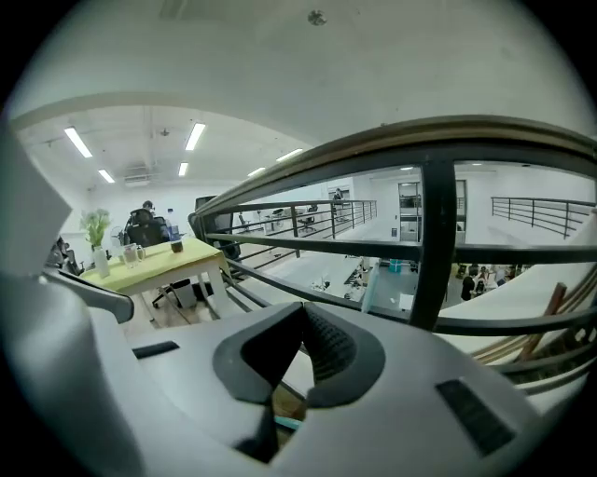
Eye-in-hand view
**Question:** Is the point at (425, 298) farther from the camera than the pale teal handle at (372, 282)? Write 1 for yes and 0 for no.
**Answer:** 0

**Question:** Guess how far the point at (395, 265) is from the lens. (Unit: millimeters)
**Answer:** Looks like 5506 millimeters.

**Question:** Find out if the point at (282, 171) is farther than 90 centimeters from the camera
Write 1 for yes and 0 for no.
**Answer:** 0

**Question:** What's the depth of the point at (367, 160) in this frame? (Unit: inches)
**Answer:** Estimated at 9.4 inches.

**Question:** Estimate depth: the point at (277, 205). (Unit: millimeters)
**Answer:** The depth is 1884 millimeters.

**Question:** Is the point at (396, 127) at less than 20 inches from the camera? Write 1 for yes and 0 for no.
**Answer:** 1

